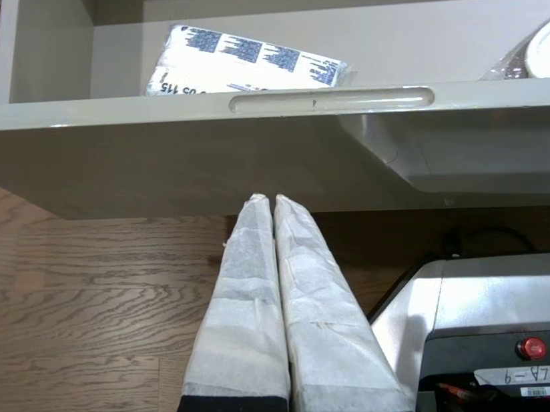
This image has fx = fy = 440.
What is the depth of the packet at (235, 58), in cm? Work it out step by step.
Real size ≈ 17.8 cm
Edges: (157, 60), (321, 56)
Size in pixels = √((321 − 157)² + (60 − 56)²) = 164 px
Distance = focal length × real size / size in pixels = 440 × 17.8 / 164 = 47.8 cm
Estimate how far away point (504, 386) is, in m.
0.562
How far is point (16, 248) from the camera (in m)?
0.915
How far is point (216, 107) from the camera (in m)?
0.269
